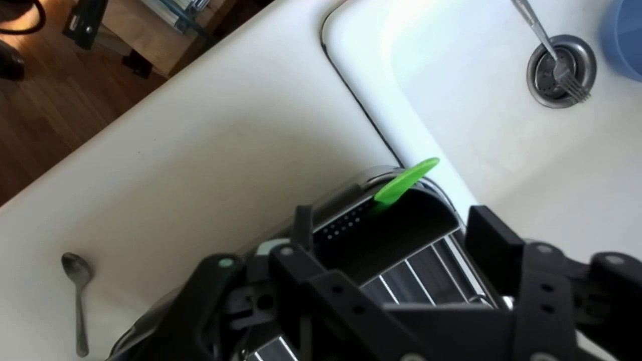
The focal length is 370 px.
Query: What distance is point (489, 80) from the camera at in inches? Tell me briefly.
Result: Estimated at 23.0 in.
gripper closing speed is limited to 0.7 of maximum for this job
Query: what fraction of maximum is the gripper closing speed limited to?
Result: the gripper closing speed is limited to 0.7 of maximum.
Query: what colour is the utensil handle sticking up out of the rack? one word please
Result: green
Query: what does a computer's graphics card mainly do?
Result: renders images for the display
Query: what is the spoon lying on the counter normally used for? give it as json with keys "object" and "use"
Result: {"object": "spoon", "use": "eating or stirring food"}
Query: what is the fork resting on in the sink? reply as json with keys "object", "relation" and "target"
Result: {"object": "fork", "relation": "on", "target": "drain"}
